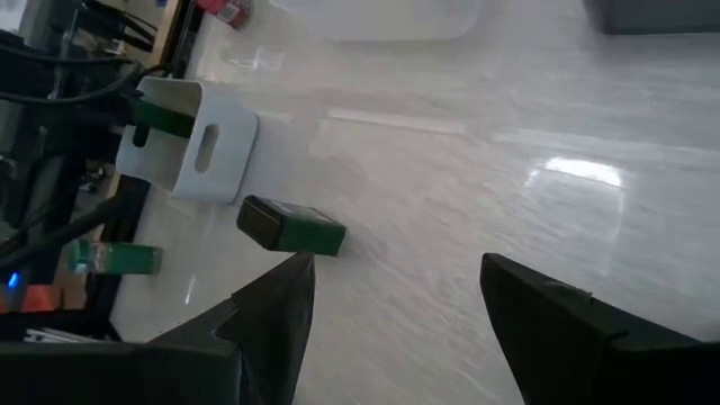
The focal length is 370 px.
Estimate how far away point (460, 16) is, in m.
0.316
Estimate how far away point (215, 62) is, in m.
0.565
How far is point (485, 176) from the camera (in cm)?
27.9
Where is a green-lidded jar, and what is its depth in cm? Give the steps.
Location: (98, 258)
Edge pixels: (113, 273), (114, 243)
Span in the image = √((114 − 113)² + (273 − 243)²) = 30 px
True span ≈ 4.3 cm
Distance from the camera = focal length × true span ÷ span in the image = 370 × 4.3 ÷ 30 = 53.0 cm
